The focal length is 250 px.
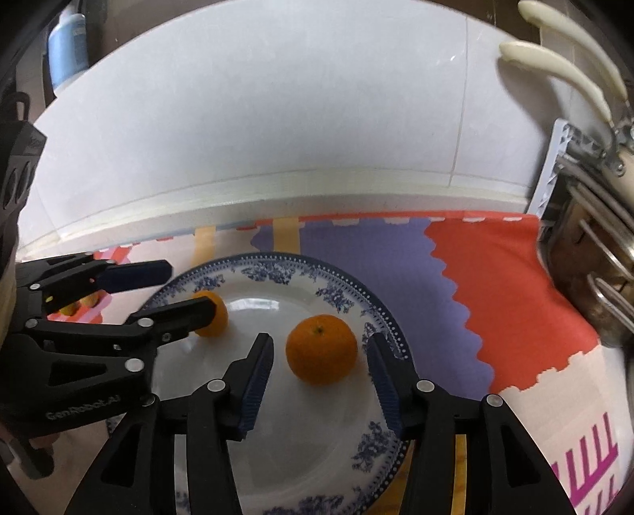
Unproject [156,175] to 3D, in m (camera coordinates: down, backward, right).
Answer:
(-0.091, -0.216, -0.174)

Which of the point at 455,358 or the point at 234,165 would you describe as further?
the point at 234,165

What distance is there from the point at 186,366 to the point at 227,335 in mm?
40

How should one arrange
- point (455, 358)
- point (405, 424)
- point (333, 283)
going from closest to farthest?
1. point (405, 424)
2. point (455, 358)
3. point (333, 283)

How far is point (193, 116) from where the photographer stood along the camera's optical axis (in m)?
0.181

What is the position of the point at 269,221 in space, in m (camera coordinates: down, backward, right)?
(-0.036, -0.241, -0.047)

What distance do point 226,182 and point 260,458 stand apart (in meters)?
0.236

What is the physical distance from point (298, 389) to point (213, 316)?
7.1 centimetres

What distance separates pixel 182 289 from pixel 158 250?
3.50 inches

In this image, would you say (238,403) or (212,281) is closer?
(238,403)

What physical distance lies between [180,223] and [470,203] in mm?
320

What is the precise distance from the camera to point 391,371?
83mm

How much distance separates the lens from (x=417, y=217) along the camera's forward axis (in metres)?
0.237

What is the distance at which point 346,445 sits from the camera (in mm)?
102

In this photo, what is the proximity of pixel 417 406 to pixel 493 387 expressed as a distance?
110 mm

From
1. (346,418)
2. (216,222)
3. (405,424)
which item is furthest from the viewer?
(216,222)

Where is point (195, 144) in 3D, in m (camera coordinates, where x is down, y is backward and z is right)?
(-0.111, -0.200, -0.117)

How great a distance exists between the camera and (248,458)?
3.88 inches

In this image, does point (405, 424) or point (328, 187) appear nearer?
point (405, 424)

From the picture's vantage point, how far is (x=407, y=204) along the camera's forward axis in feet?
0.775

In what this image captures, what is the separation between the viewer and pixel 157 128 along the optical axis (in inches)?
7.13

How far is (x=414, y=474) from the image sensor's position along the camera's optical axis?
3.9 cm

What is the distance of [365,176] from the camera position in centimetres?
23.1
